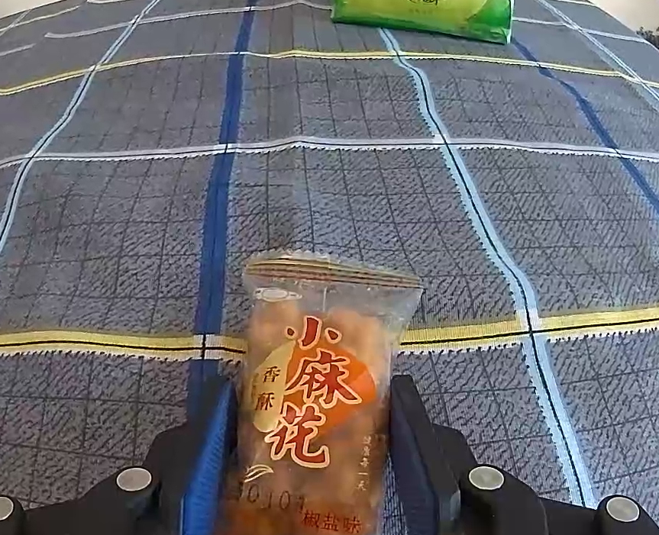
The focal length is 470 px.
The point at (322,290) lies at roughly 0.134 metres from the camera.
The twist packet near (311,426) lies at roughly 0.104 metres from the camera.
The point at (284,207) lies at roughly 0.180 metres from the camera.
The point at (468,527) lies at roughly 0.069 metres from the camera.
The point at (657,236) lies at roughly 0.176 metres from the camera.
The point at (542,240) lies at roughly 0.171 metres from the camera.
